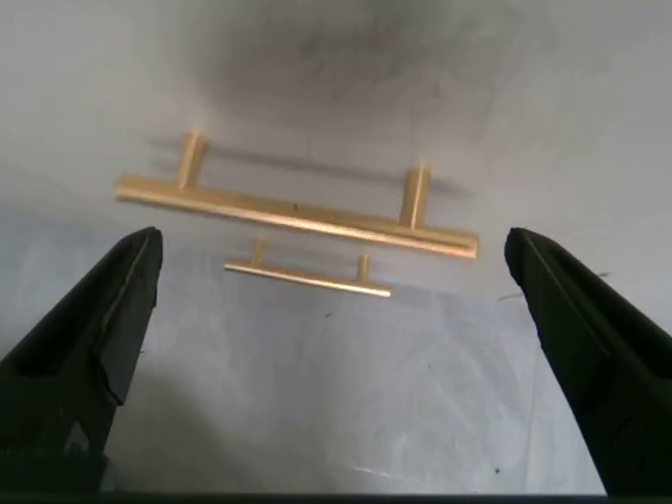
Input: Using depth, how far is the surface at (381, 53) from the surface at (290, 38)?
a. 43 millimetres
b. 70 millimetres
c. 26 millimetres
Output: c. 26 millimetres
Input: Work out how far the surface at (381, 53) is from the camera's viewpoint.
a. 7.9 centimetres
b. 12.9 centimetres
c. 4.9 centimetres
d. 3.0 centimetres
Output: b. 12.9 centimetres
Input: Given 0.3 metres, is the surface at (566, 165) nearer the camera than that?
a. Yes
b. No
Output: a. Yes
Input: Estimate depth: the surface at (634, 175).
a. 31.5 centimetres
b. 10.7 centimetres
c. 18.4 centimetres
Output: c. 18.4 centimetres
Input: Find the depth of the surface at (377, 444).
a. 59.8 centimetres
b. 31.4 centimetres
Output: a. 59.8 centimetres
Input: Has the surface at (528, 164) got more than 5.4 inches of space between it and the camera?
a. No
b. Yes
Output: b. Yes
